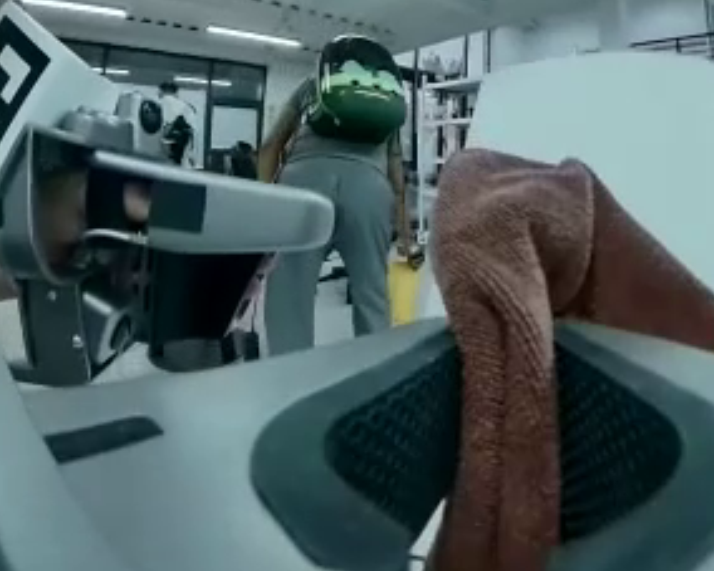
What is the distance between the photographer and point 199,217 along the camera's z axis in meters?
0.14

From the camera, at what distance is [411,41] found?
420.8cm

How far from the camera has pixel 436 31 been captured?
12.719 feet

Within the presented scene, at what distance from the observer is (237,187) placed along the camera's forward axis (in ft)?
0.48

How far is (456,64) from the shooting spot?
5.82 metres

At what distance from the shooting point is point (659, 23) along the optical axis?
4177 mm

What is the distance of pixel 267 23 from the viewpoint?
416.3 cm

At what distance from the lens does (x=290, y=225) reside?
0.16 m

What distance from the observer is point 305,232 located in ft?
0.53
